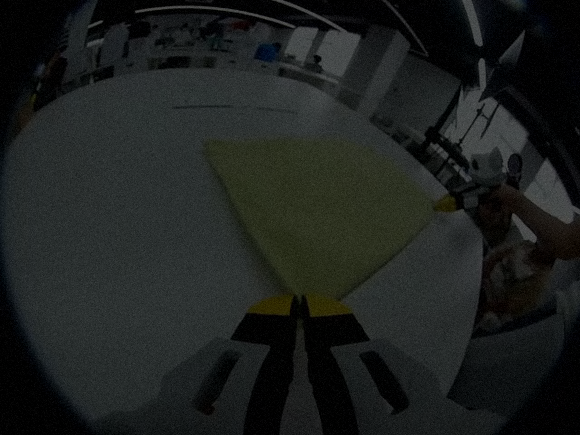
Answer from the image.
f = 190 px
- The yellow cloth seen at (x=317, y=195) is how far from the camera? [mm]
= 214
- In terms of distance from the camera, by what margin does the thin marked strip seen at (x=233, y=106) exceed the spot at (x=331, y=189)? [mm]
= 102
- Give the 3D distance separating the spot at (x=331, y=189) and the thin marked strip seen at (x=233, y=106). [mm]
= 277
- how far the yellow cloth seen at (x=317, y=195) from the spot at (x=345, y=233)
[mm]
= 55
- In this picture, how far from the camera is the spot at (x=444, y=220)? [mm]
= 336
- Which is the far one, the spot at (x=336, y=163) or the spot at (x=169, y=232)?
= spot at (x=336, y=163)
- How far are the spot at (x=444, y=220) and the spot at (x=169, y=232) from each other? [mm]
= 474
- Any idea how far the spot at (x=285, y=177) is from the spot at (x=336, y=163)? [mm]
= 107
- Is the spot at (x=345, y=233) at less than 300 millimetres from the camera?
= yes
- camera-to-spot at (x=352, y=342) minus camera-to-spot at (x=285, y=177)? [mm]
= -149
